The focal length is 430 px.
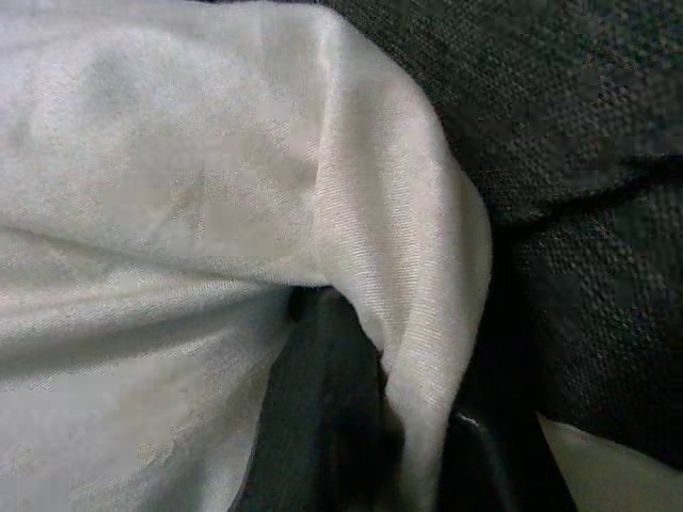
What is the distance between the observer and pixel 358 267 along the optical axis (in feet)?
0.21

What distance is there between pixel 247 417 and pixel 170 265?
3.1 cm

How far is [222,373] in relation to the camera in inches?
3.13

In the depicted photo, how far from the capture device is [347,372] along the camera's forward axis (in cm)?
6.1

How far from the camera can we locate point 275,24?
0.08 meters

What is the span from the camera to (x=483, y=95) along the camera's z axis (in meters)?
0.07

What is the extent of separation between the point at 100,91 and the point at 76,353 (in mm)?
47

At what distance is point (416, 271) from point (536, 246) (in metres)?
0.03

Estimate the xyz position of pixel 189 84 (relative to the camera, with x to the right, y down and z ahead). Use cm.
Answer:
(-2.6, -2.8, 7.4)

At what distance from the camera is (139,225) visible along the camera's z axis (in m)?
0.07

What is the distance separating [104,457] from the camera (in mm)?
76

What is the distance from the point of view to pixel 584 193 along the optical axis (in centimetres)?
6.5

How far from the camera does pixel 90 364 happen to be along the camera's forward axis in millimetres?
80

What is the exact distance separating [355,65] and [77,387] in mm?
76

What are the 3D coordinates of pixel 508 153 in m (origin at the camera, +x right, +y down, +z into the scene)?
(0.028, -0.016, 0.072)

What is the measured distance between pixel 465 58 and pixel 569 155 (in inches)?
0.97

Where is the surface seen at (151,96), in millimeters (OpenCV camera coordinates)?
(-32, -26, 74)

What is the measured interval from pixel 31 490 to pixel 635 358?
0.346 feet
